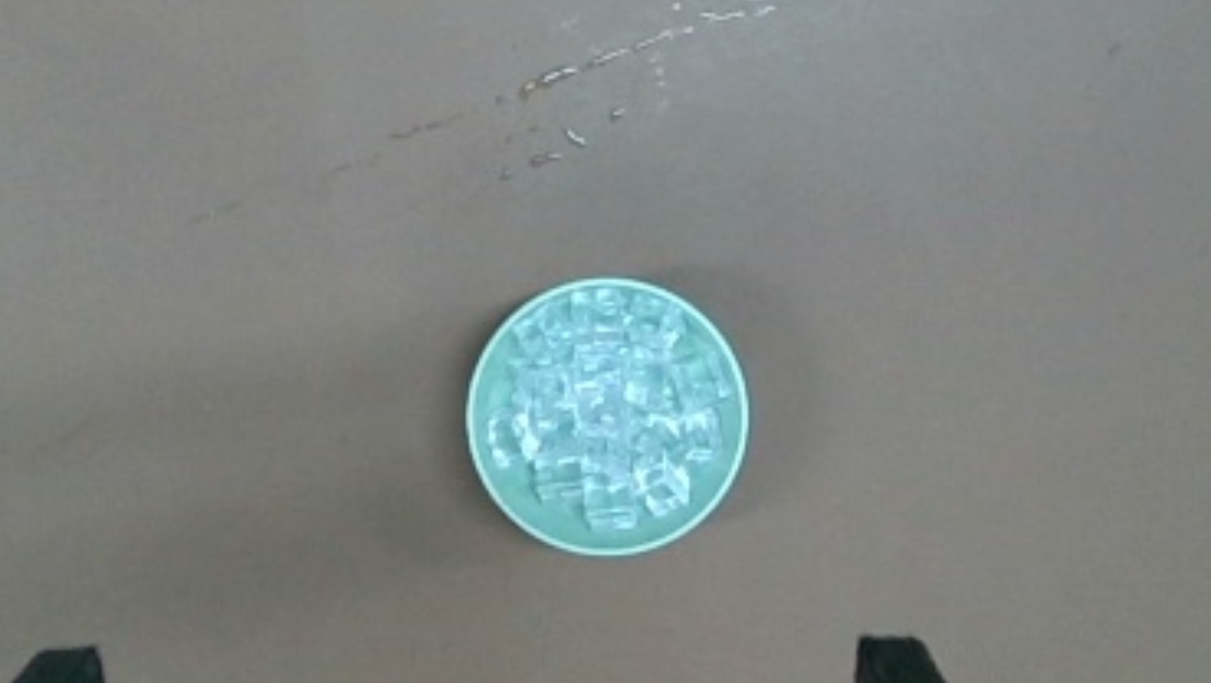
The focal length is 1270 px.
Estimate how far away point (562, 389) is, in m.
0.618
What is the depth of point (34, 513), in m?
0.664
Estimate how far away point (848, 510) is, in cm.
66.2
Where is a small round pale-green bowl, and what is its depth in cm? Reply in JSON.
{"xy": [608, 415], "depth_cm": 61.8}
